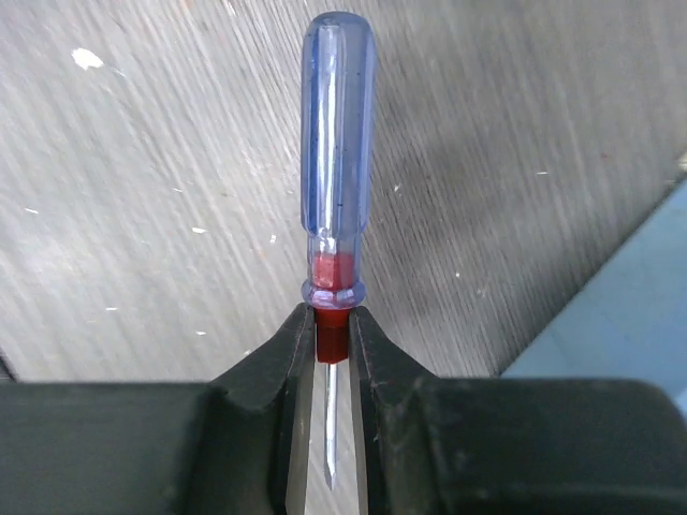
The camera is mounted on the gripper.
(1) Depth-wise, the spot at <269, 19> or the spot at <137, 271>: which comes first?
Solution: the spot at <269, 19>
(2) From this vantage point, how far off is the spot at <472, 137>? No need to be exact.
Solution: 16 centimeters
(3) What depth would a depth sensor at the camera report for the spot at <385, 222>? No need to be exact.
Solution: 17 centimeters
